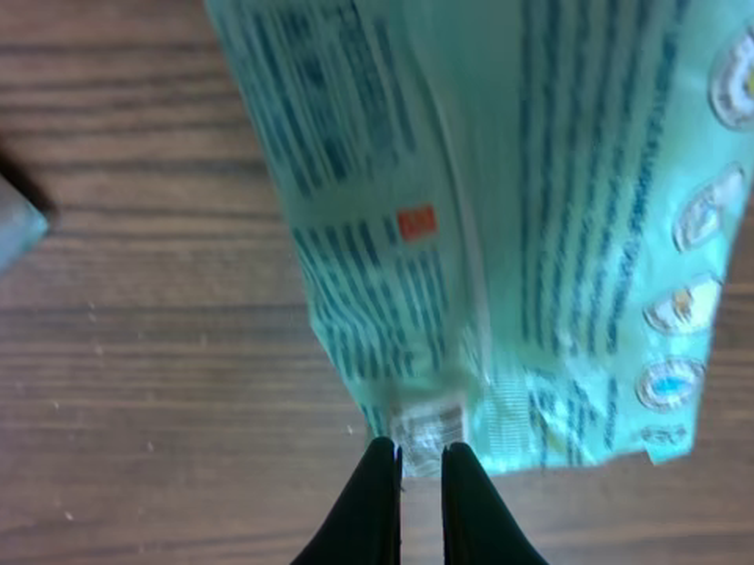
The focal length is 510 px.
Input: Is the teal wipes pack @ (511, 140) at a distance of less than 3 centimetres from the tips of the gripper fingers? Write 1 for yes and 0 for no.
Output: 0
